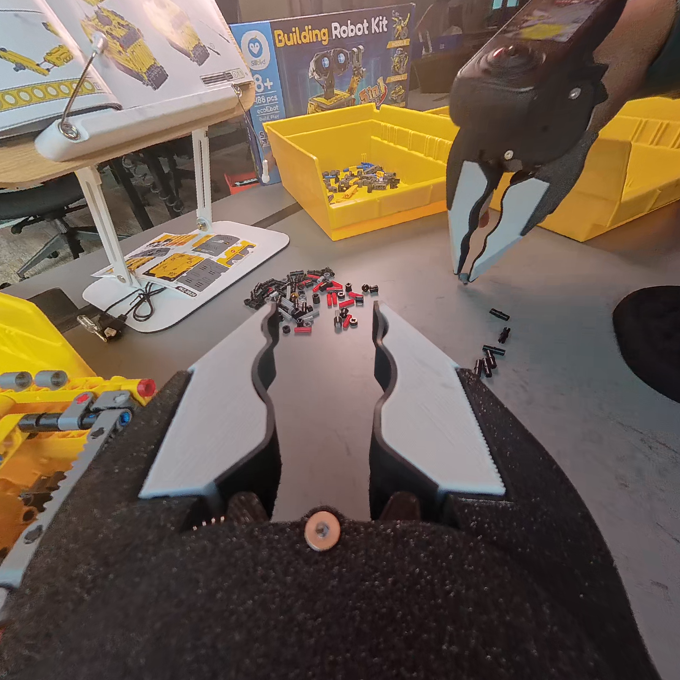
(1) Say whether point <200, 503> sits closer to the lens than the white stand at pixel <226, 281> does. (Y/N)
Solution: Y.
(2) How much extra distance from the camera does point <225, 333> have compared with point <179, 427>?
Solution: Point <225, 333> is 217 millimetres farther back.
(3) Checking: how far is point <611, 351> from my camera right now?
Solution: 240 millimetres, roughly.
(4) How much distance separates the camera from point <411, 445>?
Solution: Approximately 72 millimetres.
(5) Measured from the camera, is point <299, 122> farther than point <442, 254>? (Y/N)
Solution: Y.
